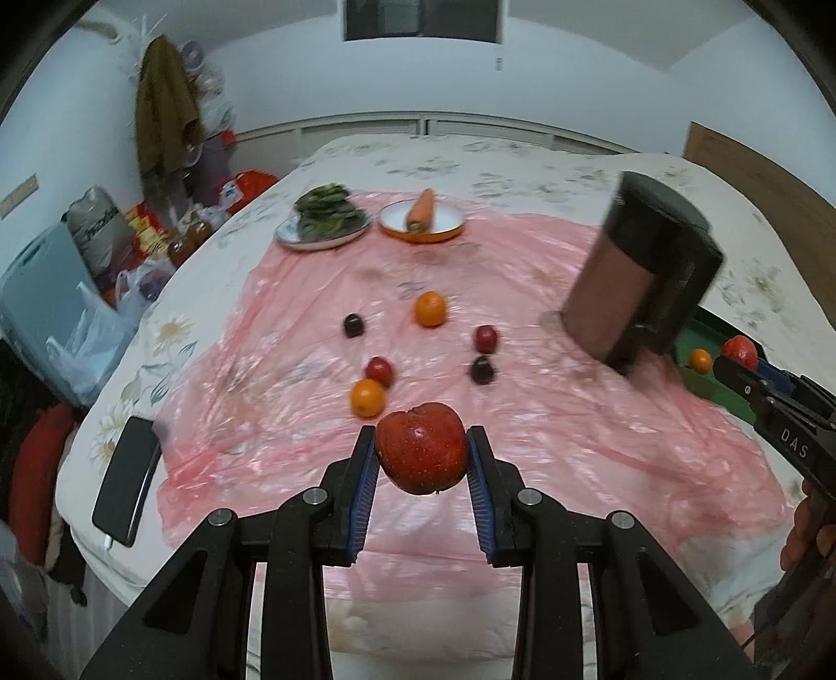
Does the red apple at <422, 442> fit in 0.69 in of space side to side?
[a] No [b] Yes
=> [a]
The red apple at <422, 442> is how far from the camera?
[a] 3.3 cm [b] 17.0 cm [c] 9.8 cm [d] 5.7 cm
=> [c]
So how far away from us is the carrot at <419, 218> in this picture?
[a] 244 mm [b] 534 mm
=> [b]
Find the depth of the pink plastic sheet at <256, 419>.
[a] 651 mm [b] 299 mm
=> [b]
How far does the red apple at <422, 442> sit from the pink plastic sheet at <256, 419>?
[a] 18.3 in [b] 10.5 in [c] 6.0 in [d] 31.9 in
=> [b]
